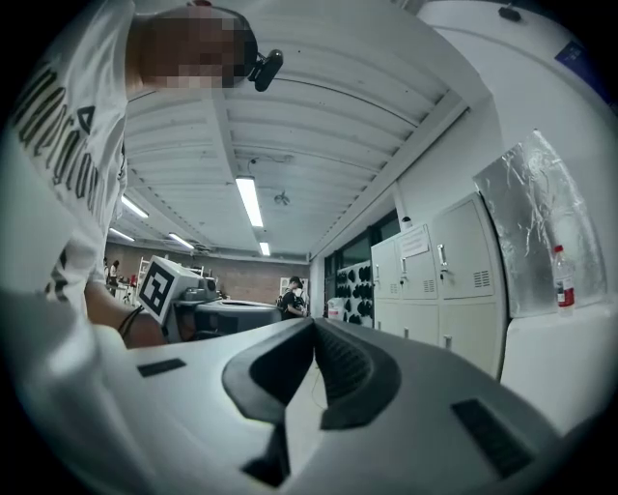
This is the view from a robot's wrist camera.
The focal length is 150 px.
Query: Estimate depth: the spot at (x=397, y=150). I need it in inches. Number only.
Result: 53.1
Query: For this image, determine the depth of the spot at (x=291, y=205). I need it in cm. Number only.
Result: 255.7
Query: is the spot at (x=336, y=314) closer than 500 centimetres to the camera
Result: Yes.
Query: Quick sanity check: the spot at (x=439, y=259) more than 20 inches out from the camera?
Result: Yes.
